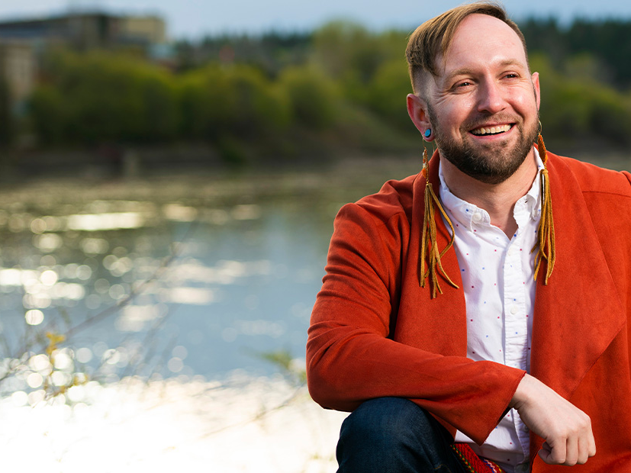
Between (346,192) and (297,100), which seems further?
(297,100)

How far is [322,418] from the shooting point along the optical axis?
156 inches

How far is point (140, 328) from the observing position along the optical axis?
7749mm

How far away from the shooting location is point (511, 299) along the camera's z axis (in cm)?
144

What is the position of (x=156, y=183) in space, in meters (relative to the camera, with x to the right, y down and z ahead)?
(-4.72, -1.58, 25.16)

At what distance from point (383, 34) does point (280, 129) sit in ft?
75.1

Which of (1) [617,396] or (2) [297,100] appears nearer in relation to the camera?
(1) [617,396]

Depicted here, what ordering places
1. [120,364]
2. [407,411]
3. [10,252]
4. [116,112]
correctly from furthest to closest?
[116,112] → [10,252] → [120,364] → [407,411]

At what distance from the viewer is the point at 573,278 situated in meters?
1.40

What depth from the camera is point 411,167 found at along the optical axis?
105 feet

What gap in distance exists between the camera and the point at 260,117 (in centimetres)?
3601

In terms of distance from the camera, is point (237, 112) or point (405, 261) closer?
point (405, 261)

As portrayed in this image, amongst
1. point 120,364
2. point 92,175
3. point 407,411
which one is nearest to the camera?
point 407,411

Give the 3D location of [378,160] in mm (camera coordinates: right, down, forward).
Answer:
(2609, -3164, 34657)

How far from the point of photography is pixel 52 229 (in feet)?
50.5

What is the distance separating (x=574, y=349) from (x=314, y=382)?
0.44 m

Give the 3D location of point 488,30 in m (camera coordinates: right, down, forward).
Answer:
(0.31, -0.37, 1.48)

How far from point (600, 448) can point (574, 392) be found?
0.37 ft

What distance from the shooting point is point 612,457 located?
139 centimetres

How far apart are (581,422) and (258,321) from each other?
6.80 meters

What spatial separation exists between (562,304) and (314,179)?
24.8m

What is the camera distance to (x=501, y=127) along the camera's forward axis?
1.47 m

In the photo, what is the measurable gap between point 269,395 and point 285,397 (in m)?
0.33
